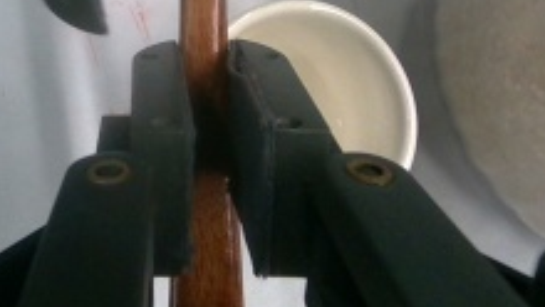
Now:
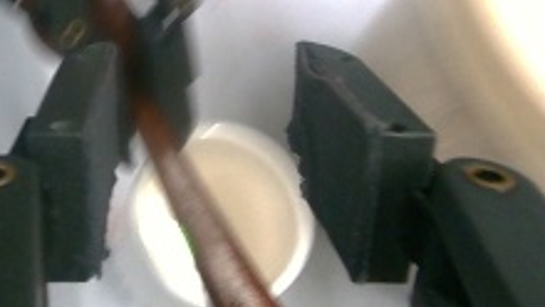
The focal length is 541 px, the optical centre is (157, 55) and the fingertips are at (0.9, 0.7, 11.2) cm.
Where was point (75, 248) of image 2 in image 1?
[172, 243]
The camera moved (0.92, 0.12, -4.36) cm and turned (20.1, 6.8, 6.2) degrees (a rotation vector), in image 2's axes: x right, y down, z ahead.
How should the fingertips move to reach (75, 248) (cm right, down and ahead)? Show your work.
Same point in image 1: (172, 243)
Lens distortion: small
Corrected for the turn = (172, 243) rotated by (-20.1, -6.8, -6.2) degrees = (140, 498)
Parallax in y = 498 - 248 = 250 px
Pixels from centre = 498 - 55 = 443 px
Depth = (focal length * move down - pixels from centre * move ahead) / parallax = (541 * 0.12 - 443 * (-4.36)) / 250 = (64.92 - (-1931.48)) / 250 = 1996.4 / 250 = 8.0 cm
Right of the camera = (x - centre x) * depth / focal length = (75 - 157) * 8.0 / 541 = -1.2 cm
Down from the camera = (y - centre y) * depth / focal length = (248 - 55) * 8.0 / 541 = 2.9 cm
Offset = (right, down, depth) - fingertips = (-1.2, 2.9, 8.0) - (0.9, 0.7, 11.2) = (-2.1, 2.2, -3.2) cm
Between the fingers? maybe
